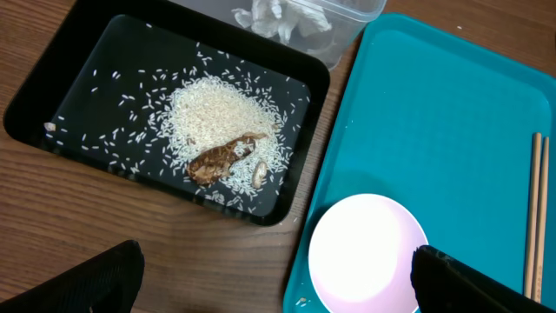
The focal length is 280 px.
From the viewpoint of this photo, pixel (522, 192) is 0.351 meters away.
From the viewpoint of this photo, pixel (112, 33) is 0.314 meters away.
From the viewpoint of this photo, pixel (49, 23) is 0.309 meters away.
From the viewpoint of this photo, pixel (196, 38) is 0.324 meters away.
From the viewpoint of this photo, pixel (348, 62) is 0.356 meters away.
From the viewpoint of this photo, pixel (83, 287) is 0.067 meters away.
